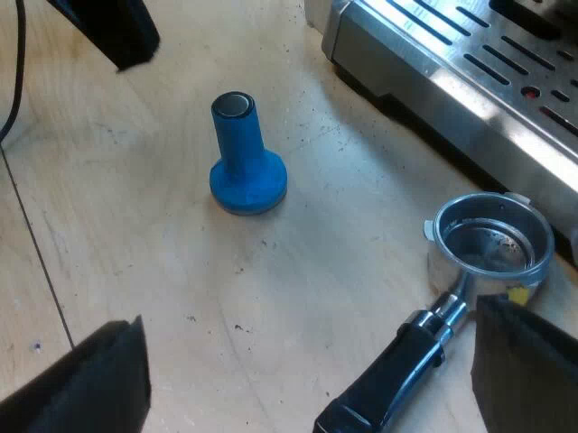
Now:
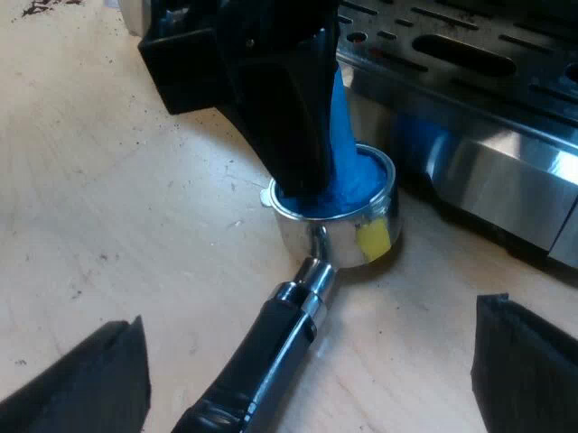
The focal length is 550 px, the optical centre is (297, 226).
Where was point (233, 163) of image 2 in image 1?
[384, 179]
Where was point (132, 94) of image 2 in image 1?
[302, 89]
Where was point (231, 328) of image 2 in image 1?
[361, 334]
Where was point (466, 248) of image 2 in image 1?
out of view
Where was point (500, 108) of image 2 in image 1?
out of view
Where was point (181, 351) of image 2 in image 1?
[317, 343]
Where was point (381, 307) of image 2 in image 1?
hidden
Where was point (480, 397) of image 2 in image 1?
on the gripper
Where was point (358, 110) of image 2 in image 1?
[516, 164]
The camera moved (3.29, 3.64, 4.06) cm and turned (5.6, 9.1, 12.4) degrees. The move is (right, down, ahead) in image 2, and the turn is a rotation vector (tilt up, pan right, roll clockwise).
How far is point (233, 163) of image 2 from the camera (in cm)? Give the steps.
Match in image 1: (384, 179)
Lens distortion: small
Corrected for the turn = (384, 179) rotated by (-5.6, -9.1, -12.4) degrees = (290, 225)
Disparity in y = 225 - 163 = 62 px
Pixels from centre = 225 - 226 = -1 px
Depth = (focal length × move down - pixels from centre × move ahead) / disparity = (550 × 3.64 - (-1) × 4.06) / 62 = (2002 - (-4.06)) / 62 = 2006.06 / 62 = 32.4 cm
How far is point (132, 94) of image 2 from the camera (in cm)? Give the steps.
Match in image 1: (302, 89)
Lens distortion: small
Corrected for the turn = (302, 89) rotated by (-5.6, -9.1, -12.4) degrees = (192, 155)
Disparity in y = 155 - 94 = 61 px
Pixels from centre = 155 - 226 = -71 px
Depth = (focal length × move down - pixels from centre × move ahead) / disparity = (550 × 3.64 - (-71) × 4.06) / 61 = (2002 - (-288.26)) / 61 = 2290.26 / 61 = 37.5 cm
